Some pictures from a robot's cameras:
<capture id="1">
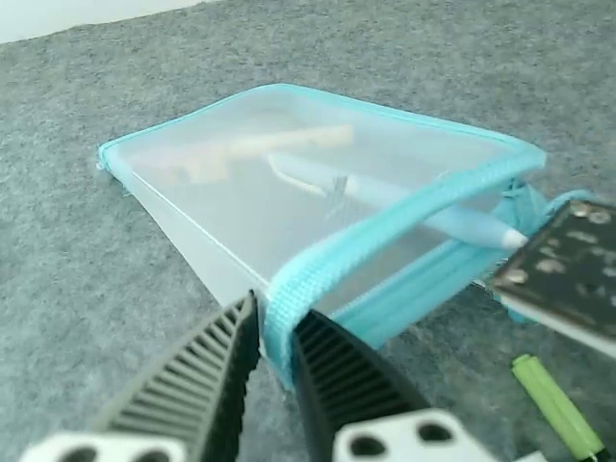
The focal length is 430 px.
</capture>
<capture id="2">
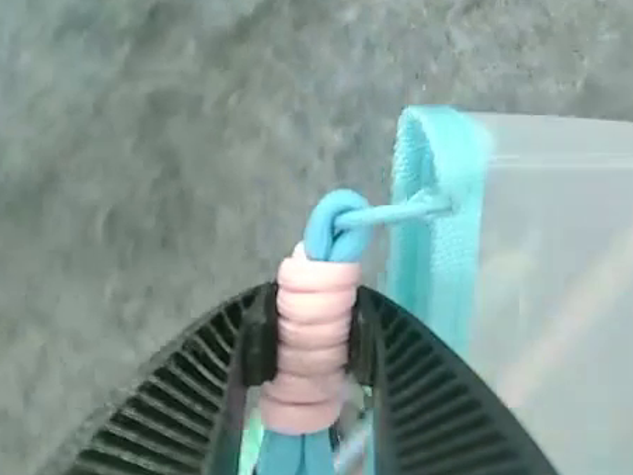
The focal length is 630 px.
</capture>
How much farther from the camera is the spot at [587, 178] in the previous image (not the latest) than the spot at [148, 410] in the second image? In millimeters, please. 126 millimeters
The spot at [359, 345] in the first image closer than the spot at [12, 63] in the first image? Yes
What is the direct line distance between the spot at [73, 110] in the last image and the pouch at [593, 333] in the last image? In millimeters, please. 190 millimeters
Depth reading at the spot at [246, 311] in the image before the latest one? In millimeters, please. 116 millimeters
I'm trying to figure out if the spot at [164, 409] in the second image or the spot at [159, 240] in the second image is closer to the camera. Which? The spot at [164, 409] in the second image
